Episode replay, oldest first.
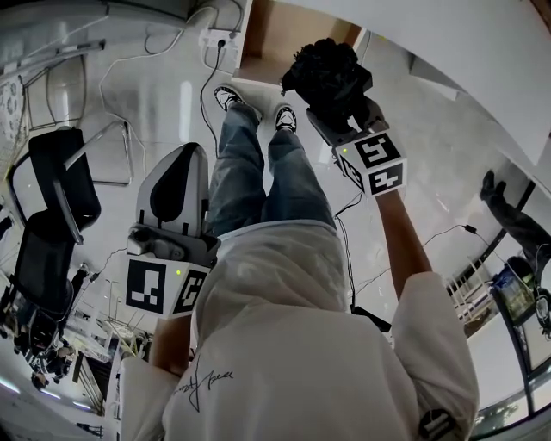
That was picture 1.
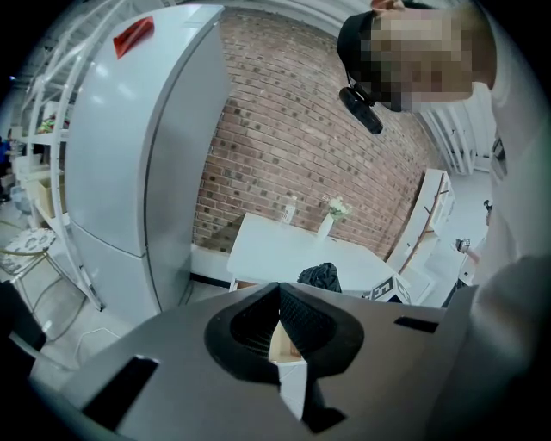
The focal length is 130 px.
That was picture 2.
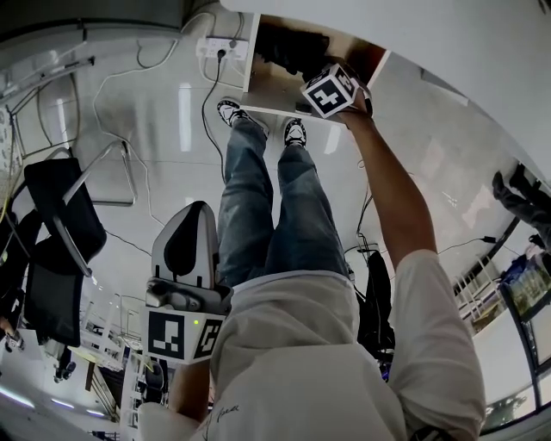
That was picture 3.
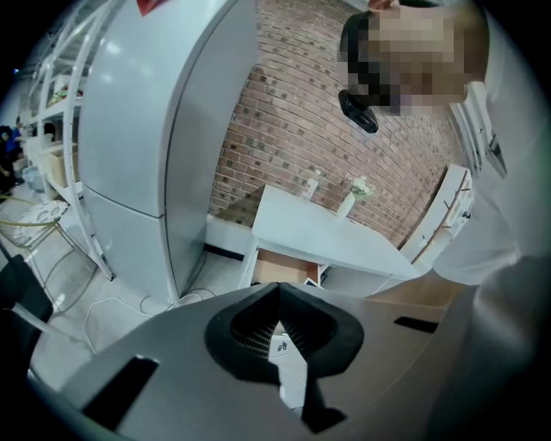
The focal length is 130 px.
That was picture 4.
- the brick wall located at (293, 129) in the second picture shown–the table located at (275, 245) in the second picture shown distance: 29.3 in
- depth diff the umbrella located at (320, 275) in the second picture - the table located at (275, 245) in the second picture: -14.8 in
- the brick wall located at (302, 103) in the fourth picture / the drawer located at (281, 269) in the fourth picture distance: 37.1 in
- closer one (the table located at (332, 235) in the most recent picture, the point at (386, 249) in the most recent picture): the table located at (332, 235) in the most recent picture
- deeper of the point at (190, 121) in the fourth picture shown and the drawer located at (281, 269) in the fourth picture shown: the drawer located at (281, 269) in the fourth picture shown
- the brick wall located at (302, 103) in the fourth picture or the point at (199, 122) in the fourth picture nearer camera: the point at (199, 122) in the fourth picture
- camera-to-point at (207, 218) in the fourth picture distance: 36.2 in
